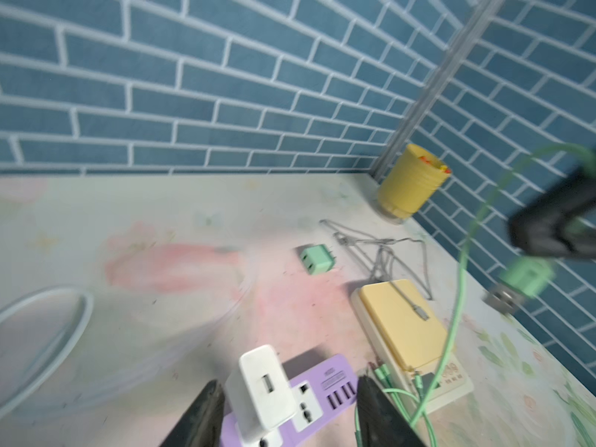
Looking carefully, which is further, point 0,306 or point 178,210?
point 178,210

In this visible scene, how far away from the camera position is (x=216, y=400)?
0.078 m

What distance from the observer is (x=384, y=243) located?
0.571 meters

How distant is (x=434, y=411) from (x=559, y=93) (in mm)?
648

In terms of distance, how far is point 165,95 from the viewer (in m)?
0.367

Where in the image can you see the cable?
[460, 270]

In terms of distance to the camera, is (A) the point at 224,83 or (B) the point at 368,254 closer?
(A) the point at 224,83

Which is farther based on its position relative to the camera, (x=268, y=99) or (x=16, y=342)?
(x=268, y=99)

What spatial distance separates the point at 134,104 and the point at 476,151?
2.461 ft

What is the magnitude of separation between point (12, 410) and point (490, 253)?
86.6cm

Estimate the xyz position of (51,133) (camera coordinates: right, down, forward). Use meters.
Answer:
(-0.313, -0.106, 0.314)

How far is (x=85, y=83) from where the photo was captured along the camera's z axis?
0.307 metres

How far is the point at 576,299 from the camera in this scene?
0.560 meters

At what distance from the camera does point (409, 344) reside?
0.347m

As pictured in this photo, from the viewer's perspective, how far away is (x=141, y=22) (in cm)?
30.4

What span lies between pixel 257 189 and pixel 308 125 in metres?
0.179

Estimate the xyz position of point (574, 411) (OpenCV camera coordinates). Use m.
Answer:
(0.510, 0.324, 0.459)

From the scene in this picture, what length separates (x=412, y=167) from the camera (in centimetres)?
58.1
